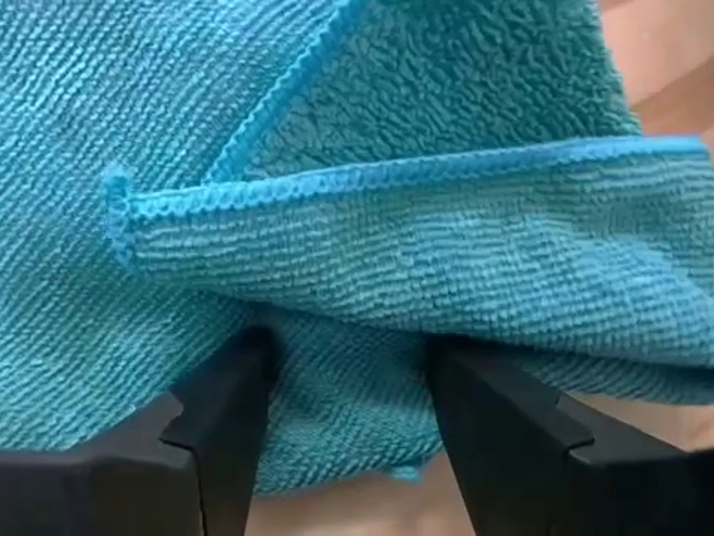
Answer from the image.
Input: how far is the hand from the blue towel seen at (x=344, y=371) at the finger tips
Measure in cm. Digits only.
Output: 0.9
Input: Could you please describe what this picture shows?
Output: A close-up view from a gripper shows a folded teal-blue cloth with stitched edges lying on a light wooden-looking surface, with two dark gripper fingers at the bottom.
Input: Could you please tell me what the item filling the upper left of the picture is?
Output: A teal-blue cloth
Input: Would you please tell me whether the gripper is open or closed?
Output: The gripper is open, with a gap between its two fingers.
